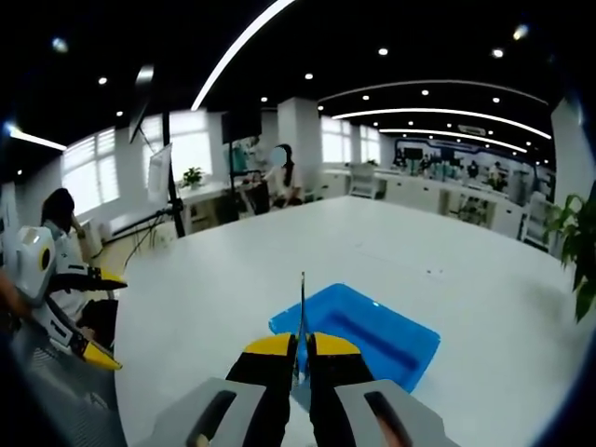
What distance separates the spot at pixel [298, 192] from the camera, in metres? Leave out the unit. 2.191
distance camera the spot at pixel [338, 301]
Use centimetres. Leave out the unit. 26.9
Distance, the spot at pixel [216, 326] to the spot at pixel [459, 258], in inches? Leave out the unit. 22.4
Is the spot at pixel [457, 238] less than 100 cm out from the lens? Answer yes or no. yes
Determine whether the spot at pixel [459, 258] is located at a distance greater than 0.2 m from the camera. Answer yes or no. yes
